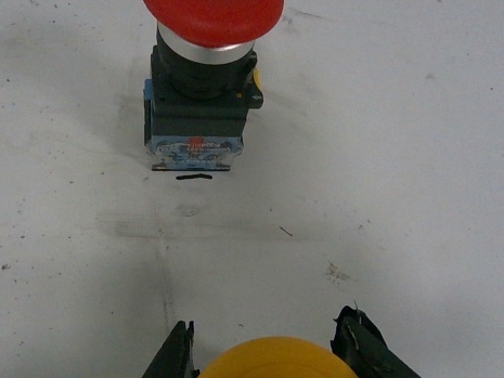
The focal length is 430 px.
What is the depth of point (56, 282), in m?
0.152
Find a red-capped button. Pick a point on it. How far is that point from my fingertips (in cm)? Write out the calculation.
Where the fingertips would meet: at (247, 327), depth ≈ 10.0 cm
Red-capped button: at (218, 5), depth ≈ 11.2 cm
Forward = object depth − fingertip depth = 11.2 − 10.0 = 1.2 cm
Right of the fingertips ≈ -0.7 cm
Down from the fingertips ≈ -8.1 cm
Total distance = √(forward² + right² + down²) = √(1.2² + (-0.7)² + (-8.1)²) = 8.2 cm
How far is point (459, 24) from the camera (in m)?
0.237
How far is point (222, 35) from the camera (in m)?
0.111
